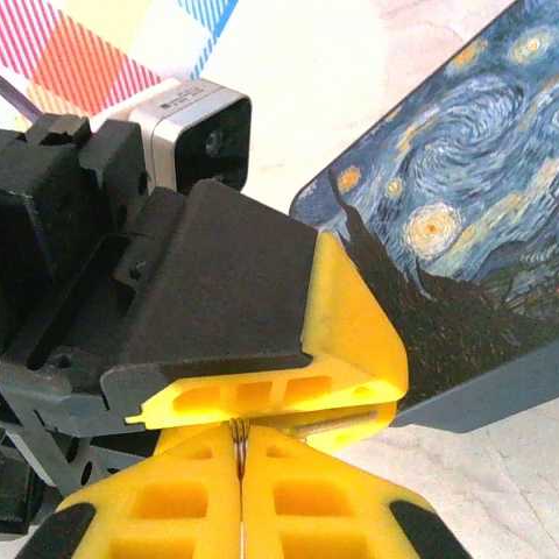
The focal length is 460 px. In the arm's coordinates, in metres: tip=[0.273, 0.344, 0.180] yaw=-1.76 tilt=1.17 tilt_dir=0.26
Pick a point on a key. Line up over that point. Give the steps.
Key: pixel (338, 423)
Spot straight below the gripper: (524, 496)
Offset right in the image ≈ 0.005 m, ignoring height (the point only appears left of the landing spot because of the viewpoint)
Offset up in the image ≈ 0.009 m
Image right, in the arm's axes = (cos(yaw), sin(yaw)) = (cos(-1.76), sin(-1.76)) = (-0.188, -0.982)
Image up, in the arm's axes = (-sin(yaw), cos(yaw)) = (0.982, -0.188)
Move = offset right * image right + offset up * image up = 0.005 * (-0.188, -0.982) + 0.009 * (0.982, -0.188) = (0.008, -0.007) m
New position = tip + move = (0.273, 0.344) + (0.008, -0.007) = (0.281, 0.337) m
Length of the move = sqrt(0.008^2 + (-0.007)^2) = 0.011 m
Lined up before the move (within 0.02 m)? 0.011 < 0.02, so yes
